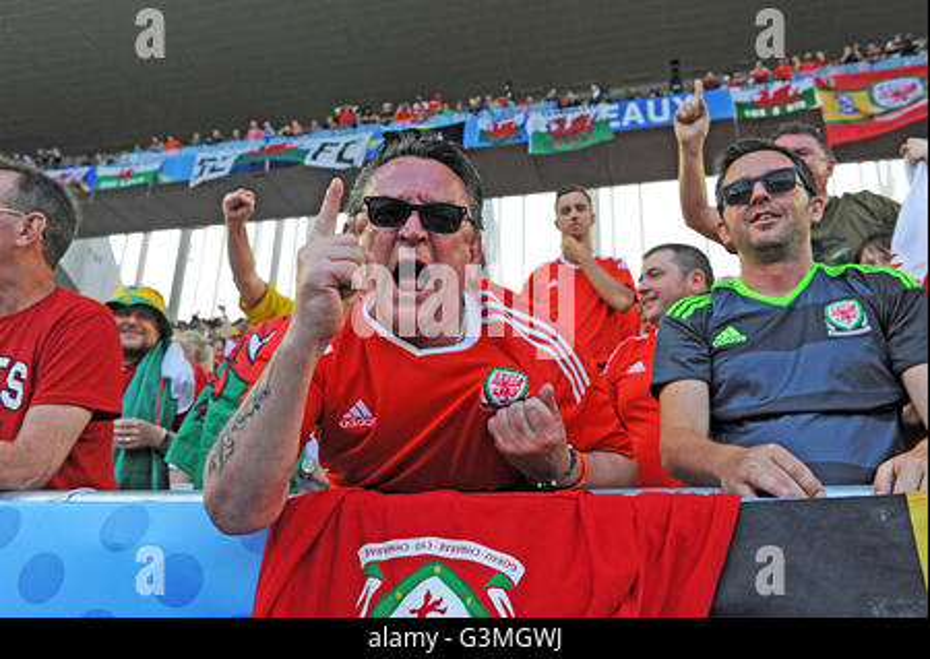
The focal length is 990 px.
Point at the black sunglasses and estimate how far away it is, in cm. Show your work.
Pixel: (404, 209)
Opposite edges: (366, 207), (463, 217)
Size in the image = sqrt((463 - 366)^2 + (217 - 207)^2) = 98 px
Real size ≈ 12.8 cm
Distance = focal length * real size / size in the image = 990 * 12.8 / 98 = 129.3 cm
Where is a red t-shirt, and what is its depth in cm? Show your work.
Pixel: (445, 401)
Opposite edges: (304, 418), (602, 381)
Size in the image = sqrt((602 - 304)^2 + (418 - 381)^2) = 300 px
Real size ≈ 38.2 cm
Distance = focal length * real size / size in the image = 990 * 38.2 / 300 = 126.1 cm
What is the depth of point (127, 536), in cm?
109.1
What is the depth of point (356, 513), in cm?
104.2
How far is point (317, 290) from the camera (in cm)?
102.0
